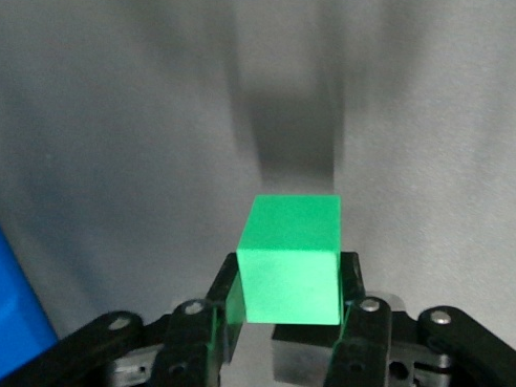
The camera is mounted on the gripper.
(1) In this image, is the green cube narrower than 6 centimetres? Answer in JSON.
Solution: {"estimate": true}
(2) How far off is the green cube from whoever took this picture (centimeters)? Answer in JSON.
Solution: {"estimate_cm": 13.7}
